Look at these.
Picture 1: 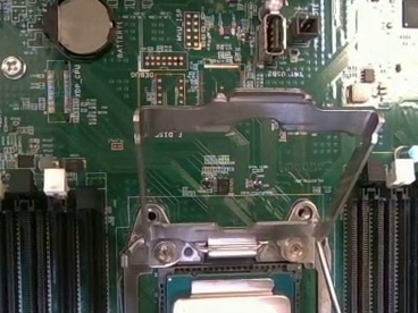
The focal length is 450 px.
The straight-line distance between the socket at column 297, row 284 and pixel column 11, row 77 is 12.4 cm.
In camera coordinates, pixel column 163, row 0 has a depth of 16.5 cm.
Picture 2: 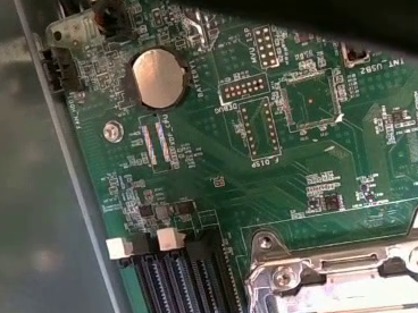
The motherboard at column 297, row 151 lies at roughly 15.4 cm from the camera.
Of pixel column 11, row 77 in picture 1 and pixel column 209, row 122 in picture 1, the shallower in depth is pixel column 209, row 122 in picture 1.
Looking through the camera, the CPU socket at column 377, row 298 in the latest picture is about 14.8 cm away.
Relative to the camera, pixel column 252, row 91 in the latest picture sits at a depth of 15.5 cm.
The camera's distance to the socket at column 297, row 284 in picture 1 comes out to 15.7 cm.
